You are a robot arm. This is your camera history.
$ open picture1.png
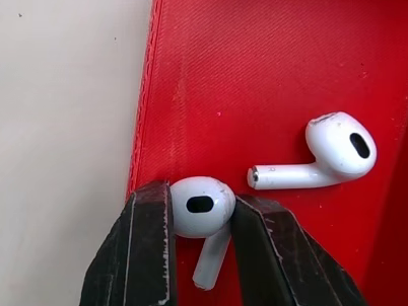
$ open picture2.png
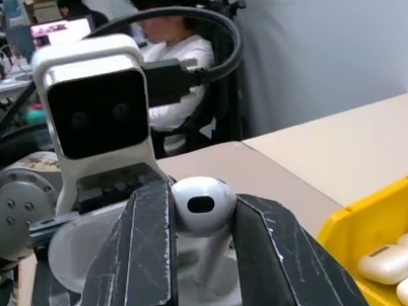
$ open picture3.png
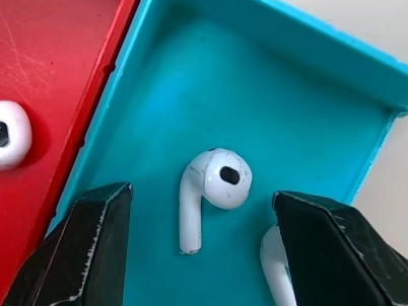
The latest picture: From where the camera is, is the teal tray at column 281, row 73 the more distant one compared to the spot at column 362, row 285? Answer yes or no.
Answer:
yes
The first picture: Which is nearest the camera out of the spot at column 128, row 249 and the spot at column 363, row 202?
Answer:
the spot at column 128, row 249
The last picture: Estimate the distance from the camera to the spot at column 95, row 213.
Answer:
8 centimeters
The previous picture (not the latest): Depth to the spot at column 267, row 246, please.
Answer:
7 centimeters
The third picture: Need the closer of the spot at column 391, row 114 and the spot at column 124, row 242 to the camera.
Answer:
the spot at column 124, row 242
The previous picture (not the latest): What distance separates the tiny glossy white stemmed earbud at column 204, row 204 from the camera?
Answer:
9 centimeters
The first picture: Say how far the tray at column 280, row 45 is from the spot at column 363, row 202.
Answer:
5 centimeters
